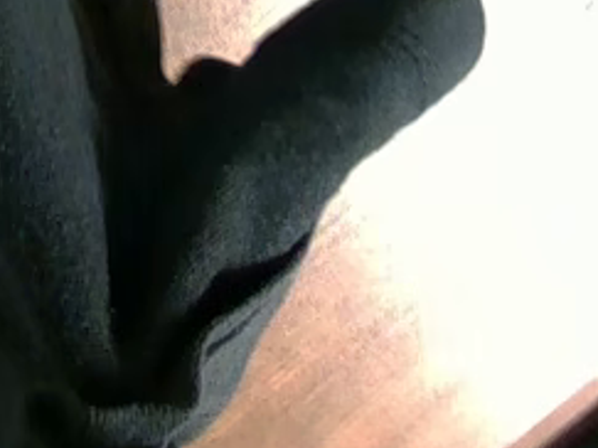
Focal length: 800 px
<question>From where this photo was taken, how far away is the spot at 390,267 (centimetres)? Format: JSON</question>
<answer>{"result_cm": 30.6}</answer>
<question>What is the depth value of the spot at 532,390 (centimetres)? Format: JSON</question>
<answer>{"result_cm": 36.9}</answer>
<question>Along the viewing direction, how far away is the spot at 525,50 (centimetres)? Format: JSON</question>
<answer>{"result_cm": 29.0}</answer>
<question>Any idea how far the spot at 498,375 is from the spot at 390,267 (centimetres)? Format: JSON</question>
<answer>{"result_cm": 8.2}</answer>
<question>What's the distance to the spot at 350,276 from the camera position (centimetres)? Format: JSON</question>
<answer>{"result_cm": 30.0}</answer>
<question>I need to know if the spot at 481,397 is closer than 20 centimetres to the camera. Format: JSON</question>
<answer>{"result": false}</answer>
